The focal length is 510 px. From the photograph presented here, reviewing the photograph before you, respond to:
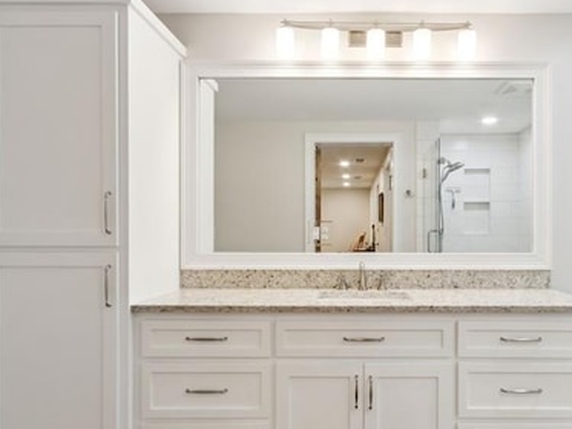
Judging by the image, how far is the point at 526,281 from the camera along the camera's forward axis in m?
2.56

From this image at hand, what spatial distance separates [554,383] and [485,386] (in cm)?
29

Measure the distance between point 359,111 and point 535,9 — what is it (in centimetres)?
105

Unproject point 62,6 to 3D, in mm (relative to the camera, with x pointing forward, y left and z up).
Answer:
(2236, 876, 830)

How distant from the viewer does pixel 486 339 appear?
6.80 ft

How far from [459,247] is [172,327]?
1488 mm

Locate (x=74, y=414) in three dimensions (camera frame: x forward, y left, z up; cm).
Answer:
(223, 84, -81)

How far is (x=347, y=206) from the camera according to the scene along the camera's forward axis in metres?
2.74

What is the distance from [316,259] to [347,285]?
0.72ft

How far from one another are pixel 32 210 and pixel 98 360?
2.16ft

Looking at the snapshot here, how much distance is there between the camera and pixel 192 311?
2.25 m

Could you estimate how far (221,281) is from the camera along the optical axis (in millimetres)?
2807

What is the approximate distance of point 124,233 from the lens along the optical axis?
2.22m

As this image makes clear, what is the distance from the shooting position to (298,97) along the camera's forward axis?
2.81 meters

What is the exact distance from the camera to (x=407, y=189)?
2.71 meters

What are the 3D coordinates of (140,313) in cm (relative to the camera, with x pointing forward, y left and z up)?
(226, 59, -41)

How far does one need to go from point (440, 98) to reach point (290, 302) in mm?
1360

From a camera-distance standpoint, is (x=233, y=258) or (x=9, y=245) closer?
(x=9, y=245)

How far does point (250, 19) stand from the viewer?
9.21ft

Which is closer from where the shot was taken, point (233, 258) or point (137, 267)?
point (137, 267)
